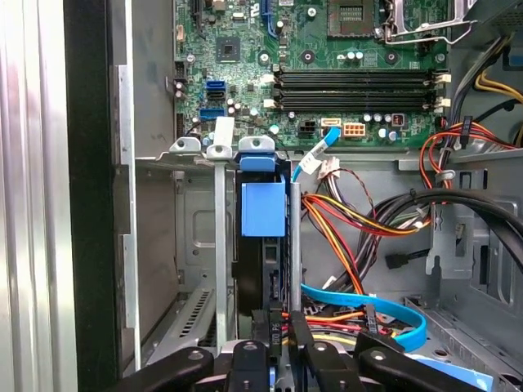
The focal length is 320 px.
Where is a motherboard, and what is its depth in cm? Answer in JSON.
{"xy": [298, 69], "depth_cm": 29.1}
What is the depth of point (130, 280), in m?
0.150
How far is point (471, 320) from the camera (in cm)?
26.0
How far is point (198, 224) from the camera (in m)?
0.315
